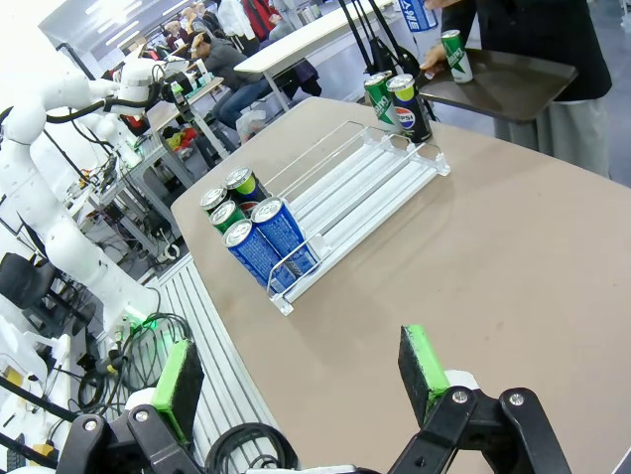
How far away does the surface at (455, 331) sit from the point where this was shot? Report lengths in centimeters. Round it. 41
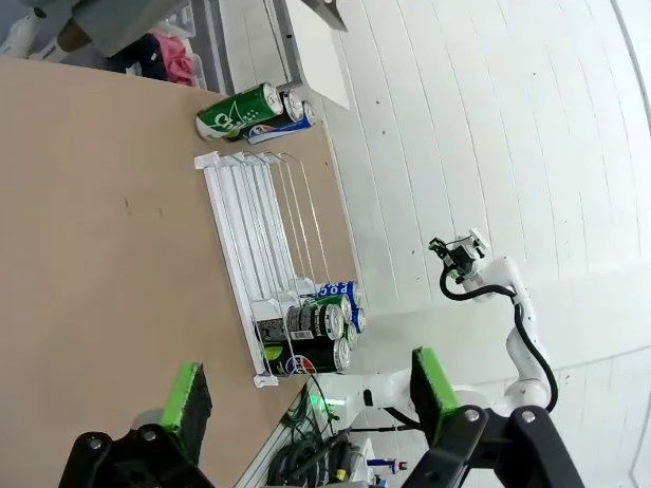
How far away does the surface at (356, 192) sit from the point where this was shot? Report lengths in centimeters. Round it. 217
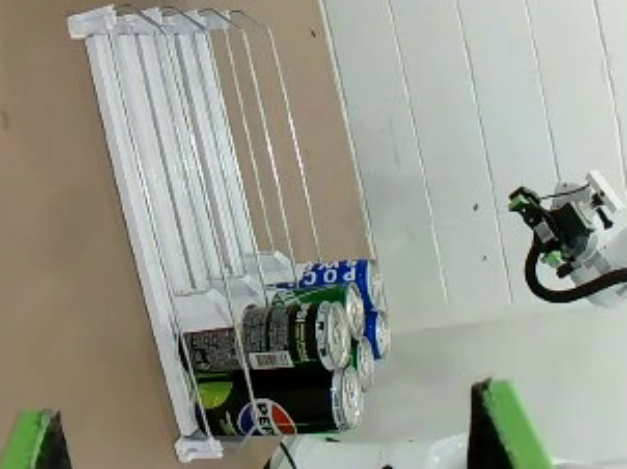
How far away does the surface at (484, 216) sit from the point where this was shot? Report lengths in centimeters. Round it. 215
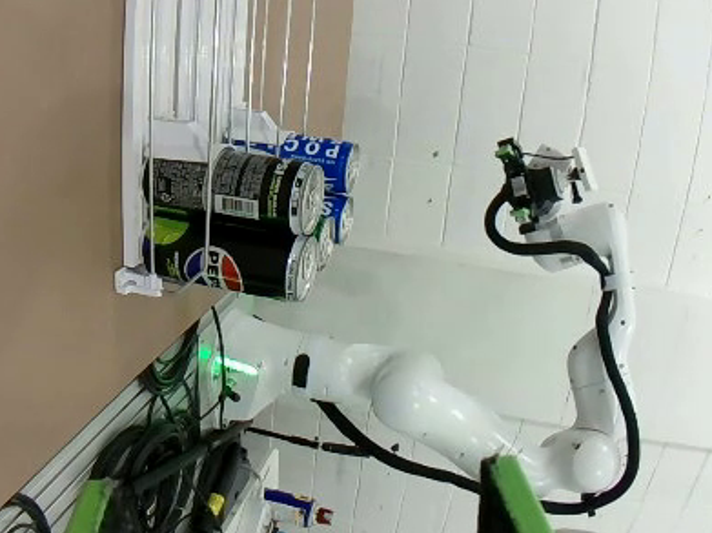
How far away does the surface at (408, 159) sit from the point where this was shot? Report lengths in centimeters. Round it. 209
